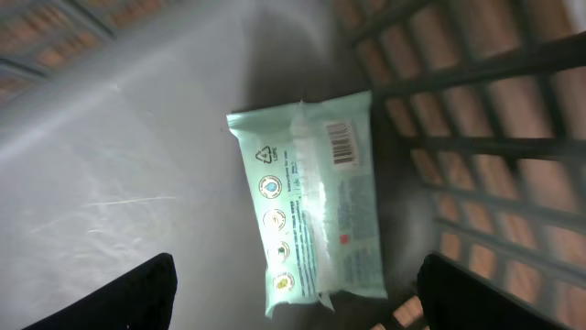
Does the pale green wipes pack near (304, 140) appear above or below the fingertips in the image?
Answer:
above
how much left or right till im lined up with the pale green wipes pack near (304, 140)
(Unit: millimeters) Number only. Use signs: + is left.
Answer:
-6
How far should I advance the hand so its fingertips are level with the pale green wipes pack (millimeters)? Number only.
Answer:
85
